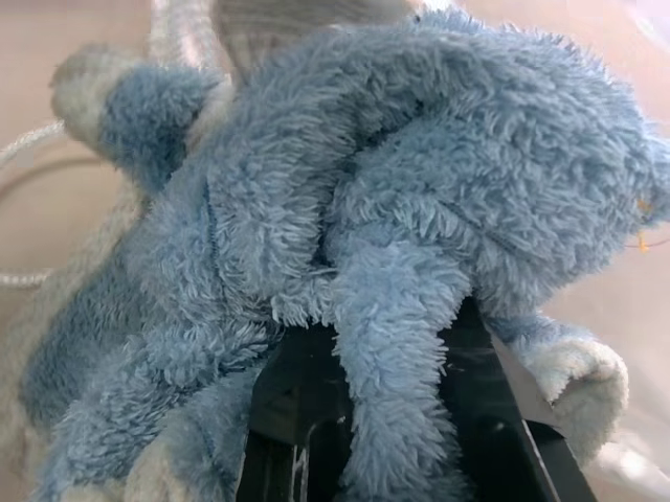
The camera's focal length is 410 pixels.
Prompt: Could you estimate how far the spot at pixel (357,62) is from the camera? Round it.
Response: 0.06 m.

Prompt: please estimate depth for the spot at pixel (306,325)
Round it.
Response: 0.07 m.

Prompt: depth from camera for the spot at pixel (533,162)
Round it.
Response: 0.06 m.

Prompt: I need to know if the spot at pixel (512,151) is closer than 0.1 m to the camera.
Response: Yes.

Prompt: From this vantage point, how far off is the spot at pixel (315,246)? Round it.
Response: 0.07 m.

